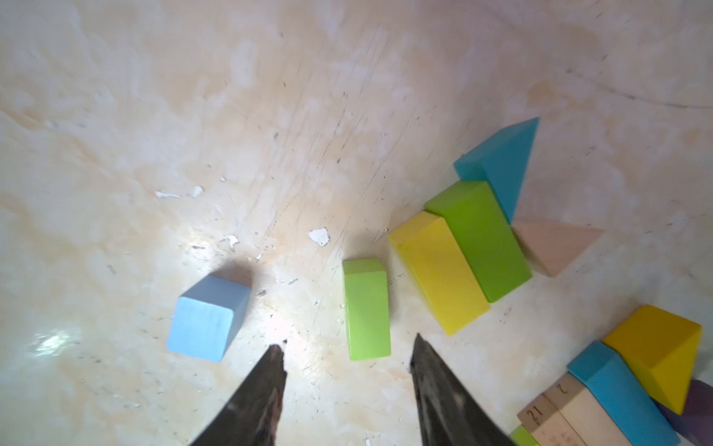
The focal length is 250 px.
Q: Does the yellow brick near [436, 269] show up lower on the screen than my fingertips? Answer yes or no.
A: No.
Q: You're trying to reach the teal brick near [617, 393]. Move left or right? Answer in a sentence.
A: The teal brick near [617, 393] is positioned to the gripper's right.
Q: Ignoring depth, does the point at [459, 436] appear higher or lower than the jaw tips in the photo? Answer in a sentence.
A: In the photo, the point at [459, 436] appears lower than the jaw tips.
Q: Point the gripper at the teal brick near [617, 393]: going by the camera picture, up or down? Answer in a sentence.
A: To face the teal brick near [617, 393] head-on, the arm should shift in its camera frame down.
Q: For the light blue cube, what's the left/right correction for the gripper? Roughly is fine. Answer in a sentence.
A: For the fingers to line up with the light blue cube, the hand should shift 8 centimetres to the left.
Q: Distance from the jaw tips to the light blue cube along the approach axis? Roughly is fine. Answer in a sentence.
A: The axial distance from the jaws to the light blue cube is 3 centimetres.
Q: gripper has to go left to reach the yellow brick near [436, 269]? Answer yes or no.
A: no
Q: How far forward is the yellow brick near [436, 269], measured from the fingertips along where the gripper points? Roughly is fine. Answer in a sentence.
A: The approach depth from the fingertips to the yellow brick near [436, 269] is about 5 centimetres.
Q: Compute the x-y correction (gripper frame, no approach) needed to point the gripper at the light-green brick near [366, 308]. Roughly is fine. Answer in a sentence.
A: To line the gripper up with the light-green brick near [366, 308] in its own frame, it should move 1 centimetre to the right and 2 centimetres down.
